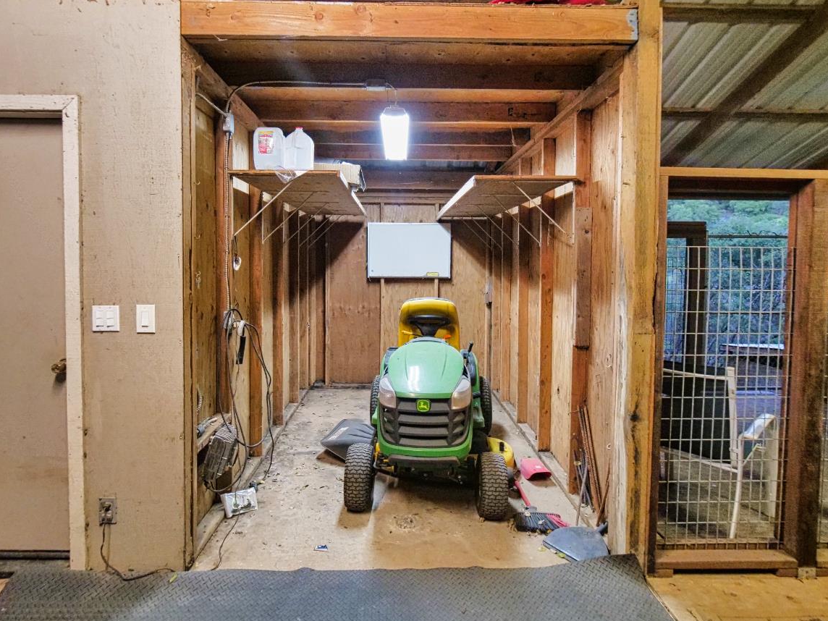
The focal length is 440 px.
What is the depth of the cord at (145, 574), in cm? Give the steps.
Endpoints: (101, 524), (171, 573)
Actual span ~ 38.2 cm
Apparent span = sqrt((171 - 101)**2 + (573 - 524)**2) = 85 px
Depth = focal length * actual span / apparent span = 440 * 38.2 / 85 = 197.7 cm
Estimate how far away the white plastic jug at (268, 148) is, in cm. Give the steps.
Endpoints: (268, 127), (268, 170)
Actual span ~ 25.8 cm
Apparent span = 170 - 127 = 43 px
Depth = focal length * actual span / apparent span = 440 * 25.8 / 43 = 264.0 cm
